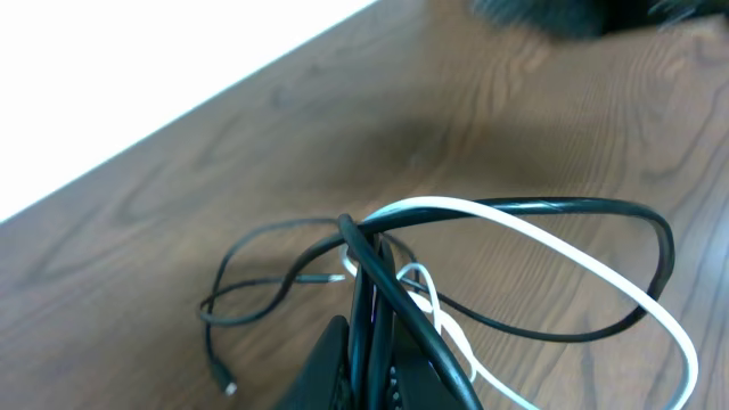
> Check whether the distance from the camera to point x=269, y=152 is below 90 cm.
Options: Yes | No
Yes
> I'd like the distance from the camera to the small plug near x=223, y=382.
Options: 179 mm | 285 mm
285 mm
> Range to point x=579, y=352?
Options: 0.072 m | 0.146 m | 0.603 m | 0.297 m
0.297 m
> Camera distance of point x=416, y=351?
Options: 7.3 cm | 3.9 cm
7.3 cm
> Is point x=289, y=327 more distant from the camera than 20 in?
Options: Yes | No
No
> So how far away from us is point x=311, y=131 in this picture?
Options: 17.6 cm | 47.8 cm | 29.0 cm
47.8 cm
